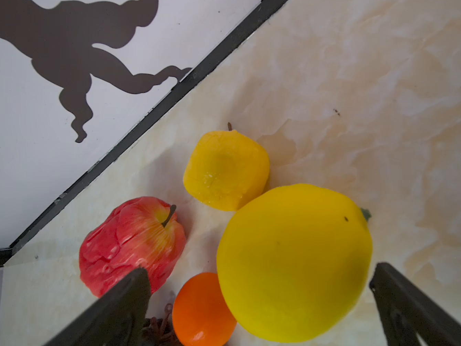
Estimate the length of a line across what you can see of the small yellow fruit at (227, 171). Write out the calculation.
Physical size ≈ 4.9 cm
Edges: (209, 206), (246, 137)
Apparent size = sqrt((246 - 209)^2 + (206 - 137)^2) = 78 px
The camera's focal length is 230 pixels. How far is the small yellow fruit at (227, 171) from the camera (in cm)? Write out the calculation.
Distance from the camera = focal length * physical size / apparent size = 230 * 4.9 / 78 = 14.4 cm
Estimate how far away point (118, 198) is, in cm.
28.3
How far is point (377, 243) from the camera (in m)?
0.129
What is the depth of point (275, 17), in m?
0.194
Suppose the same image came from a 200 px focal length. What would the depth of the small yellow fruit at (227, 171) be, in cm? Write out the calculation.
Distance from the camera = focal length * physical size / apparent size = 200 * 4.9 / 78 = 12.6 cm
